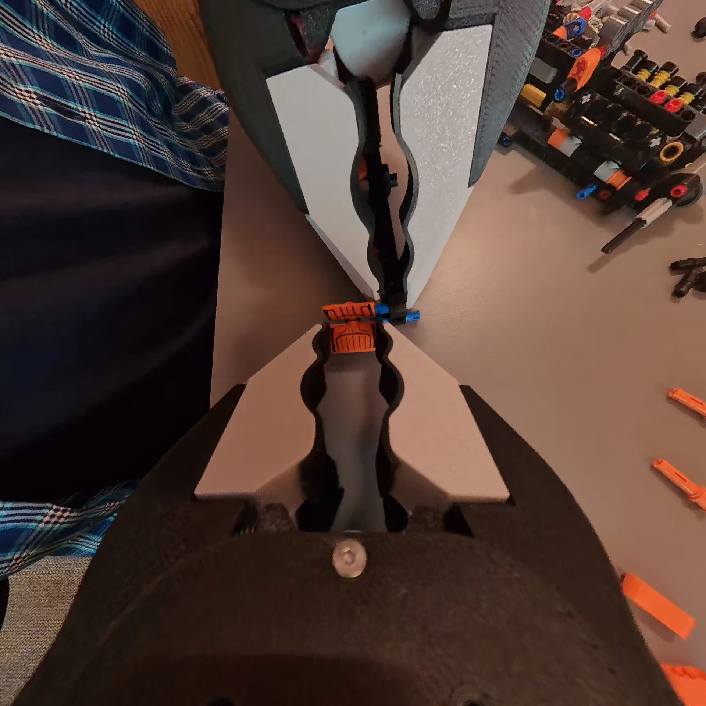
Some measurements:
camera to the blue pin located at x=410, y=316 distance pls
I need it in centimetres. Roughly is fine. ~16 centimetres
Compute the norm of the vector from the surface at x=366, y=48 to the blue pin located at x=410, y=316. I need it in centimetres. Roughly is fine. ~10 centimetres
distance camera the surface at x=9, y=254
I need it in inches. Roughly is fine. ~5 inches
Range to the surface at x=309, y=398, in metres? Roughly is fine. ~0.10 metres
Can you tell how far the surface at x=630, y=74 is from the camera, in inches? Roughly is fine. ~6 inches
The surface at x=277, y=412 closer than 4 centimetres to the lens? no
